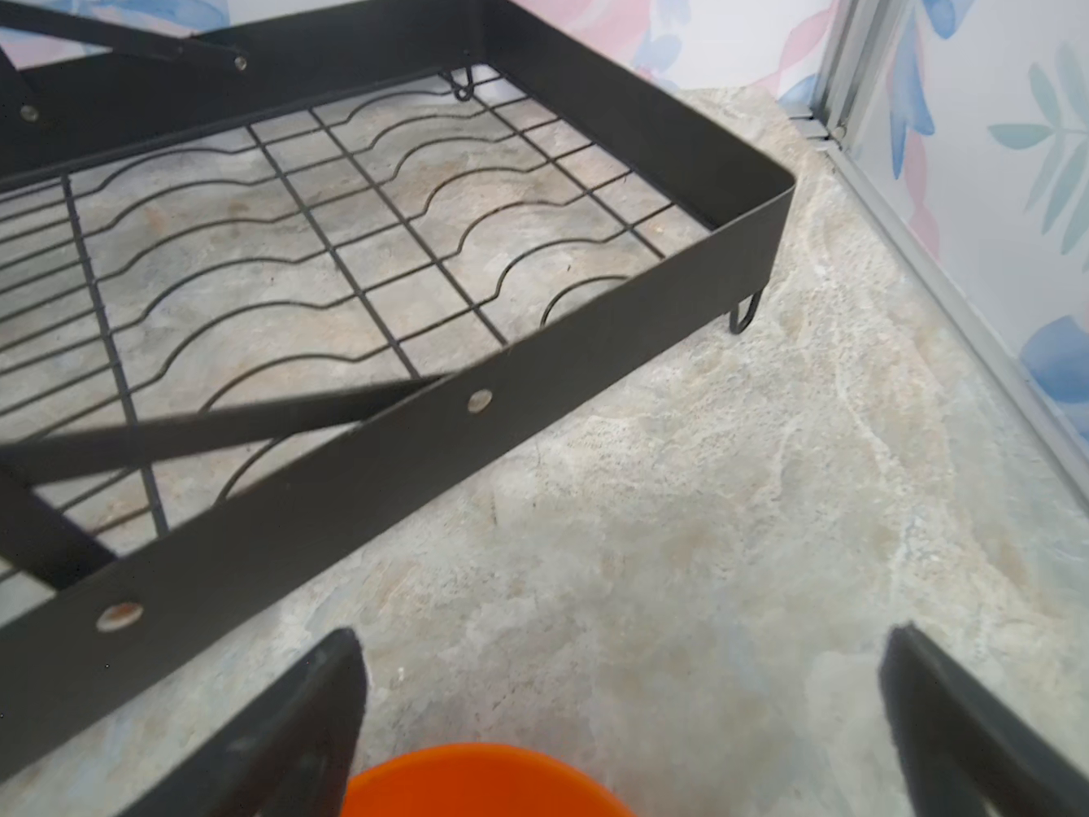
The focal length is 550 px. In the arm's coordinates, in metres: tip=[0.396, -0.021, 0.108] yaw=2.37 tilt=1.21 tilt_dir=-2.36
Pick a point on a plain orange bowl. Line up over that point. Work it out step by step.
Plain orange bowl: pixel (489, 788)
Where the gripper would land: (601, 758)
Offset right in the image: about -0.025 m
Offset up in the image: about -0.012 m
Image right, in the arm's axes = (cos(yaw), sin(yaw)) = (cos(2.37), sin(2.37)) = (-0.717, 0.697)
Image up, in the arm's axes = (-sin(yaw), cos(yaw)) = (-0.697, -0.717)
Move = offset right * image right + offset up * image up = -0.025 * (-0.717, 0.697) + (-0.012) * (-0.697, -0.717) = (0.026, -0.009) m
New position = tip + move = (0.396, -0.021) + (0.026, -0.009) = (0.422, -0.030) m
Length of the move = sqrt(0.026^2 + (-0.009)^2) = 0.028 m
Lined up before the move (within 0.02 m)? 0.028 >= 0.02, so no
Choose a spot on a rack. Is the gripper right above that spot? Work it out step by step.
Rack: pixel (603, 357)
Where the gripper would land: (601, 758)
Offset right in the image: about -0.003 m
Offset up in the image: about 0.106 m
Image right, in the arm's axes = (cos(yaw), sin(yaw)) = (cos(2.37), sin(2.37)) = (-0.717, 0.697)
Image up, in the arm's axes = (-sin(yaw), cos(yaw)) = (-0.697, -0.717)
Move = offset right * image right + offset up * image up = -0.003 * (-0.717, 0.697) + 0.106 * (-0.697, -0.717) = (-0.072, -0.078) m
New position = tip + move = (0.396, -0.021) + (-0.072, -0.078) = (0.324, -0.099) m
Length of the move = sqrt((-0.072)^2 + (-0.078)^2) = 0.106 m
Lined up (within 0.02 m)? 0.106 >= 0.02, so no
